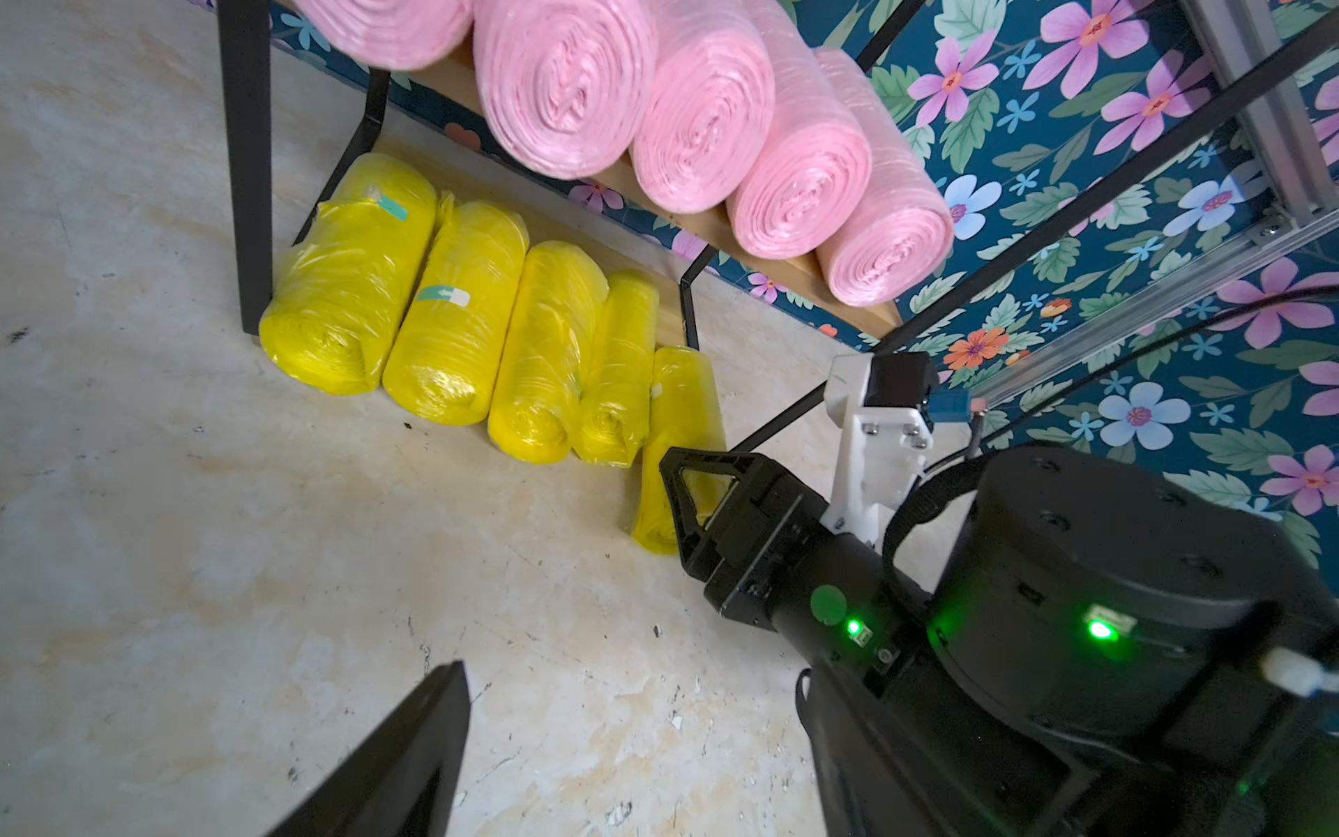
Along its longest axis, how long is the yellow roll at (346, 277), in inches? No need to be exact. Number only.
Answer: 5
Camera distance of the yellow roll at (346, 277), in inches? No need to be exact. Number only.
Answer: 9
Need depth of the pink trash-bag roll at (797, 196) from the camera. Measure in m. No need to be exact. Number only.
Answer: 0.16
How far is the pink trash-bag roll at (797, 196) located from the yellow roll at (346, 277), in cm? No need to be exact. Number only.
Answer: 20
